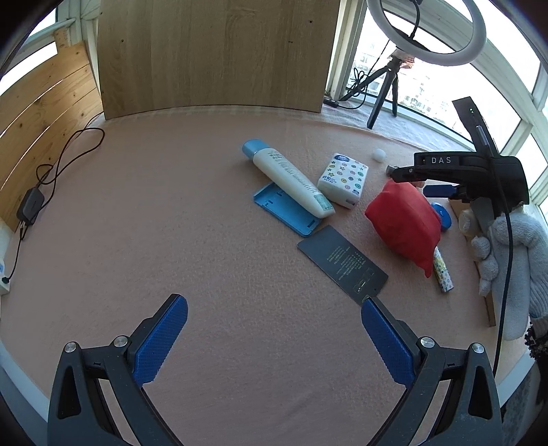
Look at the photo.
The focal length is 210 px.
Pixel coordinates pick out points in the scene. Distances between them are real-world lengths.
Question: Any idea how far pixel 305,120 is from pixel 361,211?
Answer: 8.8 in.

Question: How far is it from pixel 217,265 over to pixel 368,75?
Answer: 20.8 in.

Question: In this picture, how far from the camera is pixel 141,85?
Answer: 12.5 in.

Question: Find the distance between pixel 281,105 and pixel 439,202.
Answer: 14.5 in.

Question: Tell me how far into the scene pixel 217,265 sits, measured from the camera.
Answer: 7.9 in.

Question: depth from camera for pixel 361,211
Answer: 10.0 in.

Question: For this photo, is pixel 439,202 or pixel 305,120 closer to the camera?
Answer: Pixel 439,202.

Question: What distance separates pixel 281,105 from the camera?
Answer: 15.2 in.

